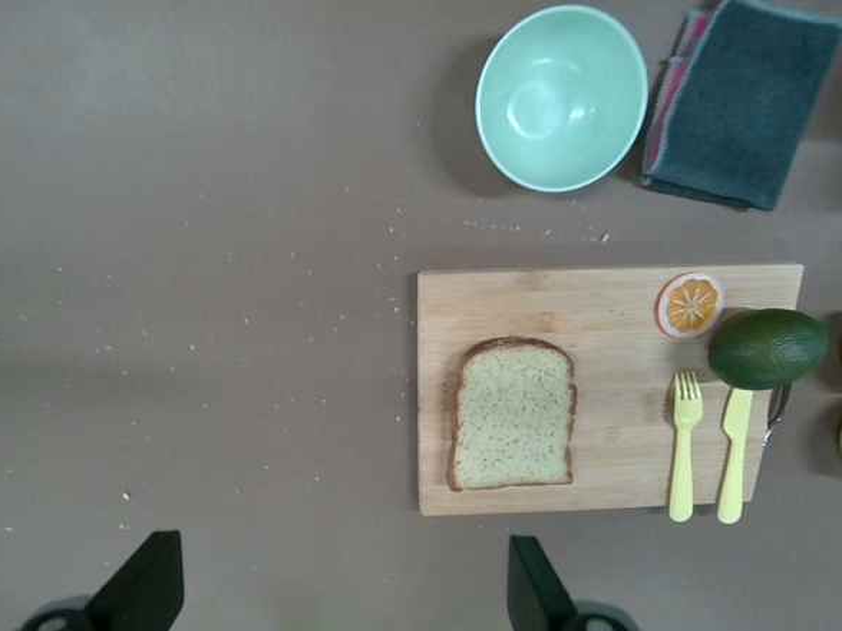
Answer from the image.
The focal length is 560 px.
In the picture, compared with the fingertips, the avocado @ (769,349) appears higher.
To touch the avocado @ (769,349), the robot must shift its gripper 31.2 cm right, 2.7 cm up and 26.7 cm forward.
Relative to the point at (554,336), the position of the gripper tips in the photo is lower.
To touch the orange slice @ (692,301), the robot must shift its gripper 27.4 cm right, 6.2 cm up and 31.3 cm forward.
